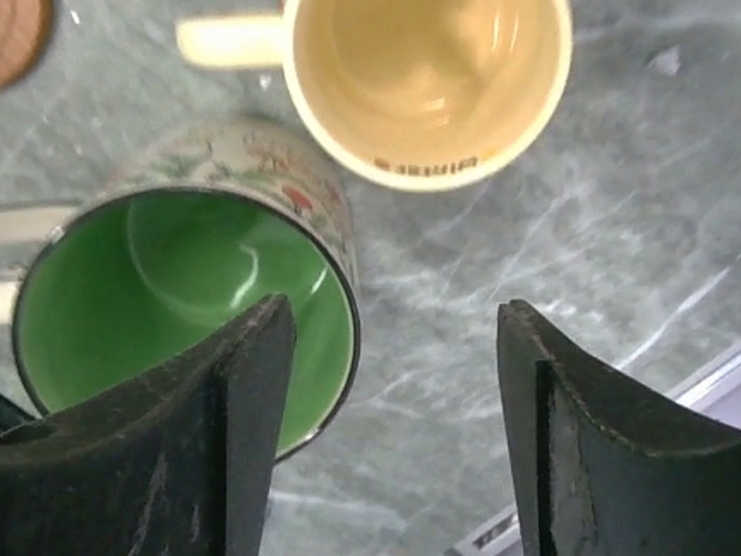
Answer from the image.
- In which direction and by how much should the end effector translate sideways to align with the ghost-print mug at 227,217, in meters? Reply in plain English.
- Lining my fingers up with the ghost-print mug at 227,217 takes a sideways move of 0.083m to the left.
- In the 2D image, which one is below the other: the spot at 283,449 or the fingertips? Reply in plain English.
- In the 2D image, the spot at 283,449 is below the fingertips.
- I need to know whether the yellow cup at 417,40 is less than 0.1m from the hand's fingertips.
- nope
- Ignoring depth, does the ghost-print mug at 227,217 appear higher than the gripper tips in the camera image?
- Yep.
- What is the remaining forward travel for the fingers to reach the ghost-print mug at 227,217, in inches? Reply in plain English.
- Measured along the approach axis, the fingertips are short of the ghost-print mug at 227,217 by 4.4in.
